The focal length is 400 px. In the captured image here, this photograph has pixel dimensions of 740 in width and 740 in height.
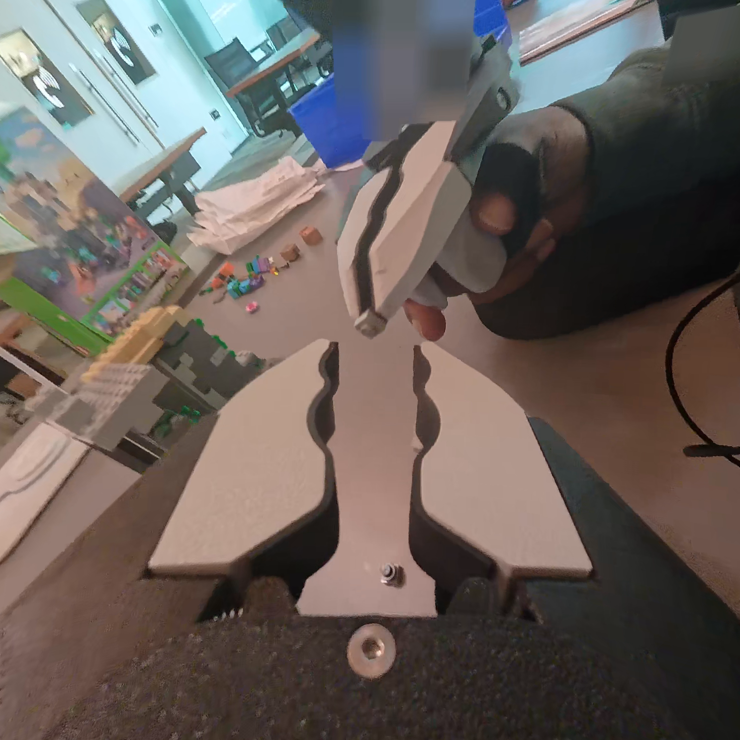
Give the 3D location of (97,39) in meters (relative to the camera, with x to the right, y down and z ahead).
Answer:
(-2.940, -3.580, 4.478)

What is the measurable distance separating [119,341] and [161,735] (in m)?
0.294

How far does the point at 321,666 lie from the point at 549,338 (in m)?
0.224

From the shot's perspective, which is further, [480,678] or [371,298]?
[371,298]

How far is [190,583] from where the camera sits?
60mm

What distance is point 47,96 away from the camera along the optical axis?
411.9 cm

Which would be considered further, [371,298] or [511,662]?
[371,298]

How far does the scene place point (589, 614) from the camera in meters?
0.056

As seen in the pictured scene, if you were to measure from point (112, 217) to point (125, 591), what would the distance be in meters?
0.685

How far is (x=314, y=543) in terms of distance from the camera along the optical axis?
0.230 feet

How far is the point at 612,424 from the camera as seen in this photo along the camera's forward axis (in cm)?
18.3

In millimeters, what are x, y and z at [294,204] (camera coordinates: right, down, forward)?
(-112, -250, 613)

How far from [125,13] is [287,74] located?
3002mm

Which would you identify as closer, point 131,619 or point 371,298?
point 131,619

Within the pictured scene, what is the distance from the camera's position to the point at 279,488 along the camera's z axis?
75 mm

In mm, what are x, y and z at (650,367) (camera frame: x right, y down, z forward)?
(138, -1, 192)

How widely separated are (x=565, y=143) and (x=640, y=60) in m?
0.072

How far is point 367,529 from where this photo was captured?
209 millimetres

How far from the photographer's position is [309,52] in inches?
111.48

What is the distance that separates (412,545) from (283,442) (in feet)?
0.110

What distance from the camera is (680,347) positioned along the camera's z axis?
0.191m
